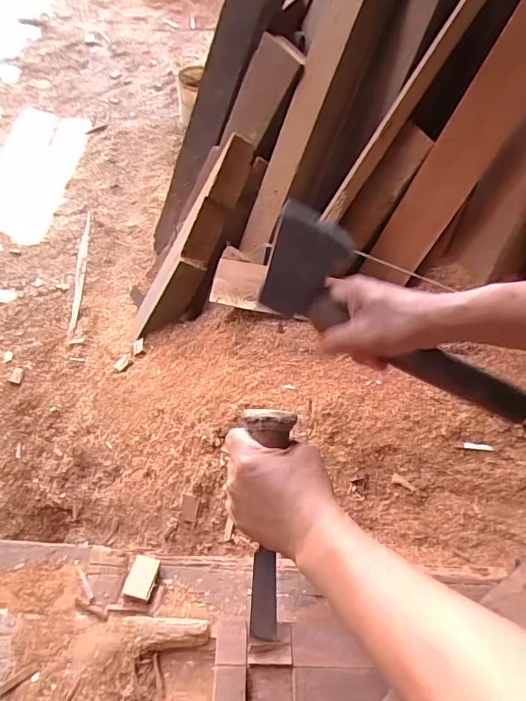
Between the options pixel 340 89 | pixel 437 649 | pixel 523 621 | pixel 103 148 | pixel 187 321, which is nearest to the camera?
pixel 437 649

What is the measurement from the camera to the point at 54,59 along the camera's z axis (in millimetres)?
2104

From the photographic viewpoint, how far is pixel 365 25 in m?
0.93

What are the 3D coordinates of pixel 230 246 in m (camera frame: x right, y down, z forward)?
(-0.079, -0.255, 1.135)

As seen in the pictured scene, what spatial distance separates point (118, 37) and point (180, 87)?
0.74m

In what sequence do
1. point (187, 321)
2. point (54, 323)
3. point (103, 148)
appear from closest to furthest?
1. point (187, 321)
2. point (54, 323)
3. point (103, 148)

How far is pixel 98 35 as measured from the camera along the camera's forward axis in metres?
2.32

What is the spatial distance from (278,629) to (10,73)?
8.550 feet

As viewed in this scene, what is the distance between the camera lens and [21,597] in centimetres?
48.7

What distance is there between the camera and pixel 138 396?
1109mm

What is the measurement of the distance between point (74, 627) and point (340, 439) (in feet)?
1.53

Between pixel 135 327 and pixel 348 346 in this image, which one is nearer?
pixel 348 346

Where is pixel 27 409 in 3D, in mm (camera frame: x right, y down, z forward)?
(-633, 158, 1244)

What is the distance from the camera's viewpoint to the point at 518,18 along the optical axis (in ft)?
2.36

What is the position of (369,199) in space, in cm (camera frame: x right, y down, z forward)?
(21.7, -30.9, 94.6)

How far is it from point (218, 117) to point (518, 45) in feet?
2.44

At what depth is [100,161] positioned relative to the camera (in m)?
1.80

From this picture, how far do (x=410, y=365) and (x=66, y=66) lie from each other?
234.2cm

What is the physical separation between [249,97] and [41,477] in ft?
3.31

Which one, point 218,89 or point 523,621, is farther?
point 218,89

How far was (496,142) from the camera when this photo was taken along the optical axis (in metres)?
0.86

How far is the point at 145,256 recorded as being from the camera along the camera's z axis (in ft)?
5.12
